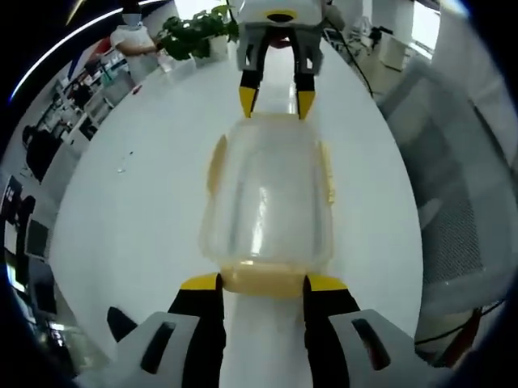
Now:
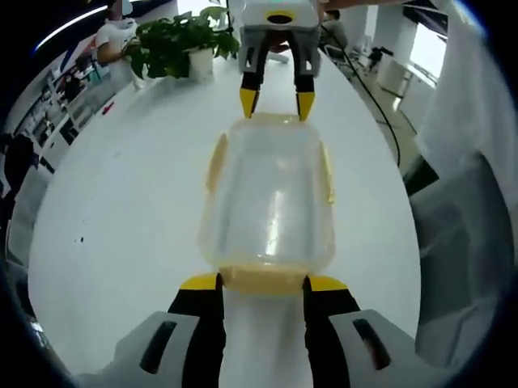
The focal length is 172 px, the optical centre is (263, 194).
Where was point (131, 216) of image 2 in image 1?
[180, 124]
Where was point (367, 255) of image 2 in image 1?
[340, 121]
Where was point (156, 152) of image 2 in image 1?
[196, 95]
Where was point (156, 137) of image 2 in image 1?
[193, 89]
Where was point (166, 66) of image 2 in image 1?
[190, 51]
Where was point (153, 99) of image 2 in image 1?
[182, 75]
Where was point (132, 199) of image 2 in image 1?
[180, 117]
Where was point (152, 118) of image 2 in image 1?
[186, 83]
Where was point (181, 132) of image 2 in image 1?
[213, 84]
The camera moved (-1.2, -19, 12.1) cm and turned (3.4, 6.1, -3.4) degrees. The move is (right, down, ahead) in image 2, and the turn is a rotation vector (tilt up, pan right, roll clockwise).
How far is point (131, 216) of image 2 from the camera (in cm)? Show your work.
Same point in image 1: (180, 124)
Lens distortion: too large to triangulate
Estimated depth: about 20.9 cm
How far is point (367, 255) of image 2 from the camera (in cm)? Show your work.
Same point in image 1: (340, 121)
Lens distortion: too large to triangulate
Estimated depth: about 18.0 cm
